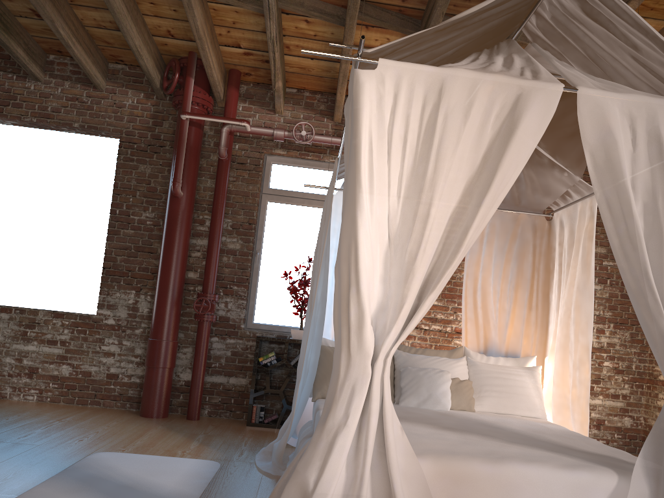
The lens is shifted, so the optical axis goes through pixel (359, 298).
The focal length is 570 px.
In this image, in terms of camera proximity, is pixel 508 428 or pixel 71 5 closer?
pixel 508 428

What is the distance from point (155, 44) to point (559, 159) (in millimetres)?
3732

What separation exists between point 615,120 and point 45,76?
17.9 ft

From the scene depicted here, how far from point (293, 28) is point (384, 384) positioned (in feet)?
11.9

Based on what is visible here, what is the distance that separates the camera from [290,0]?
4258mm

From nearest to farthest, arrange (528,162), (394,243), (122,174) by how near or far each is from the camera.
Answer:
1. (394,243)
2. (528,162)
3. (122,174)

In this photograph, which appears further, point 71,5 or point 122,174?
point 122,174

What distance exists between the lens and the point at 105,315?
5553 mm

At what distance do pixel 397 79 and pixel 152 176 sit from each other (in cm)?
402

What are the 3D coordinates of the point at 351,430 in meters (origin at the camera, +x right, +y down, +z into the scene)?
(-0.03, 0.51, 2.20)

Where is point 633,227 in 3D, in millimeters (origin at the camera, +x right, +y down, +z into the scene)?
(1123, -294, 2359)

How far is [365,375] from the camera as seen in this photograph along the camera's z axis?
7.34 feet

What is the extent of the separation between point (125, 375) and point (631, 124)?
4.86m

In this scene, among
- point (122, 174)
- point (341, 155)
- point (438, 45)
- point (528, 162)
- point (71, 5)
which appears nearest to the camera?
point (438, 45)

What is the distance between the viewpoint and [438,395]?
4014 mm

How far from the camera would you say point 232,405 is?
18.5 ft

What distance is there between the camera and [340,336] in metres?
2.32

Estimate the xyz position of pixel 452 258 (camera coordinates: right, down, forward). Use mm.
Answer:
(369, -160, 2285)

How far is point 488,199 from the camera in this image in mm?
2295

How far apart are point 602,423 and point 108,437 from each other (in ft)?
15.5

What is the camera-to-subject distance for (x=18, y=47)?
5.09 metres

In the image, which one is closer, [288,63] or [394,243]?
[394,243]

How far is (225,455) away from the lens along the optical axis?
4.13 metres
